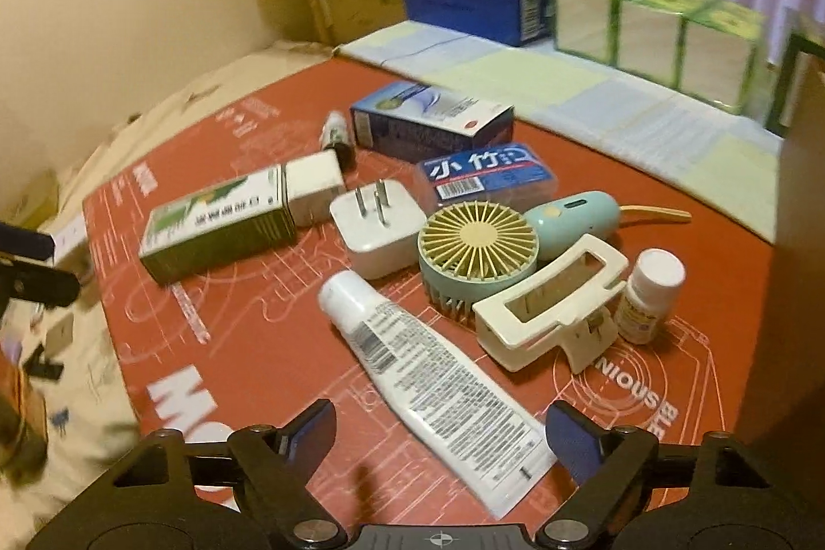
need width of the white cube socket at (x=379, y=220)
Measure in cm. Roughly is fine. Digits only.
5
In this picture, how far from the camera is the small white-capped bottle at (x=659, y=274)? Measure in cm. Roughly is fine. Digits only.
18
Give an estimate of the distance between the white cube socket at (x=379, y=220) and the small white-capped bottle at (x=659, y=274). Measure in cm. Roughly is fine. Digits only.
15
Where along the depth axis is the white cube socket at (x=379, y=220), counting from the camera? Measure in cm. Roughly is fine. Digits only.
24
